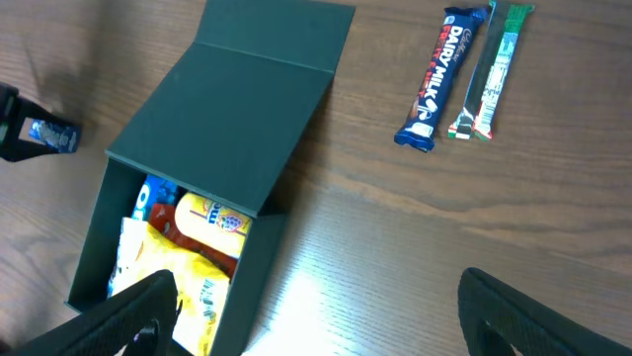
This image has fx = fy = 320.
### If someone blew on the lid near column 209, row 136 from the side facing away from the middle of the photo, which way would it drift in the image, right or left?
Right.

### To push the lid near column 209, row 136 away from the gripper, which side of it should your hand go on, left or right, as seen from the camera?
Right.

